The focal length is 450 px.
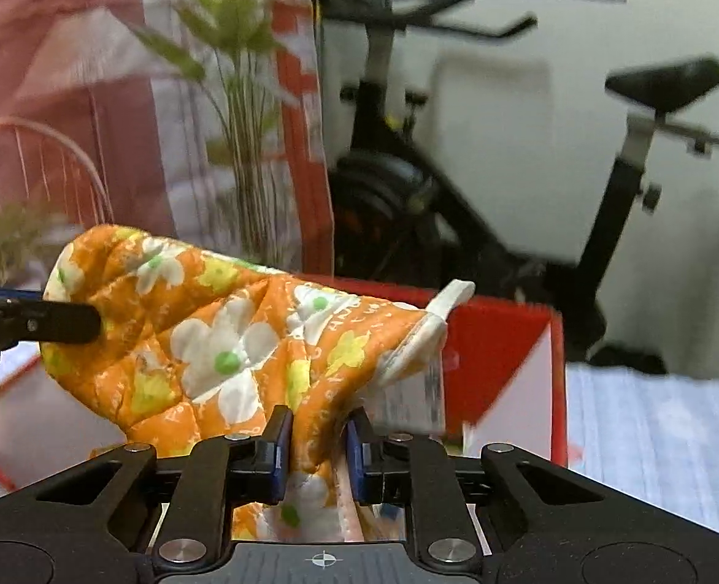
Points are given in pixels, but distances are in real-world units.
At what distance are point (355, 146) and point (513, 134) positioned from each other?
41.6 centimetres

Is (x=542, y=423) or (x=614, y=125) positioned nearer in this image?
(x=542, y=423)

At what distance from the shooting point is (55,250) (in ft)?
1.875

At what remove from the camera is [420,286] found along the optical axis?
1.126 metres

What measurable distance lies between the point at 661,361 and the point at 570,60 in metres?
0.813

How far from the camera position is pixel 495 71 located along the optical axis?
106.1 cm

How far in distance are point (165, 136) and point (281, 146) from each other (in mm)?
271

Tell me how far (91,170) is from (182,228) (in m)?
0.208

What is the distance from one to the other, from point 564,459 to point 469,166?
114.0 centimetres

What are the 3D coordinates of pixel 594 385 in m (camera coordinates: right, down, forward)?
(0.234, 0.089, 0.403)

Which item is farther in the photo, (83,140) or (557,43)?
(557,43)

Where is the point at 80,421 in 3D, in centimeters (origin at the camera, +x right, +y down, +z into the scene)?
(-19.1, 8.9, 26.4)

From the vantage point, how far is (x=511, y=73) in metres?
1.039

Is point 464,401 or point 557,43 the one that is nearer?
point 464,401

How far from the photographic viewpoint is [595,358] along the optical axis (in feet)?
3.516

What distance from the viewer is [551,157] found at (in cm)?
106.1

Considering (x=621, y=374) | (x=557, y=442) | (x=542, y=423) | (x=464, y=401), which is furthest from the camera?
(x=621, y=374)

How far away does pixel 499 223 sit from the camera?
1.215 meters

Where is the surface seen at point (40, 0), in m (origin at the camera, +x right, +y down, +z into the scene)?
(-0.438, -0.426, 0.430)

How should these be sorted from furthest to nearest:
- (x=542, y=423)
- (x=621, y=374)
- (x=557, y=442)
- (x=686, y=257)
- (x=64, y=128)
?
(x=686, y=257) > (x=64, y=128) > (x=621, y=374) > (x=542, y=423) > (x=557, y=442)

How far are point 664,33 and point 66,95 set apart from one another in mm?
1210

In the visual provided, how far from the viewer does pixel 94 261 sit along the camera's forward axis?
18.6 cm

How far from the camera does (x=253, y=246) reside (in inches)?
35.54
